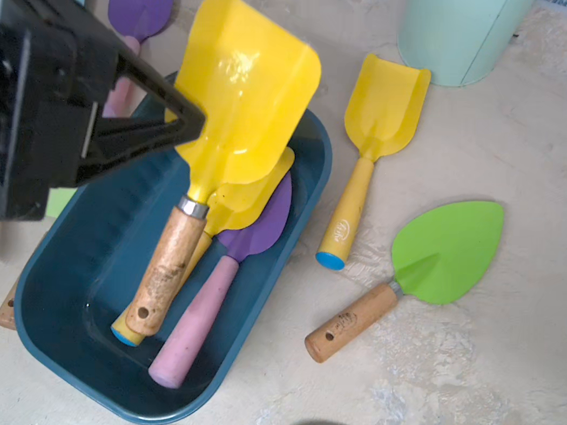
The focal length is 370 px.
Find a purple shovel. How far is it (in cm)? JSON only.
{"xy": [246, 242], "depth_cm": 32.4}
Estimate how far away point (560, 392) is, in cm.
29.4
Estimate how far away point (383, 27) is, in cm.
40.6
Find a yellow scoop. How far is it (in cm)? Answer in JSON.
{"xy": [250, 71], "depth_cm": 21.2}
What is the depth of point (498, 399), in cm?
29.4
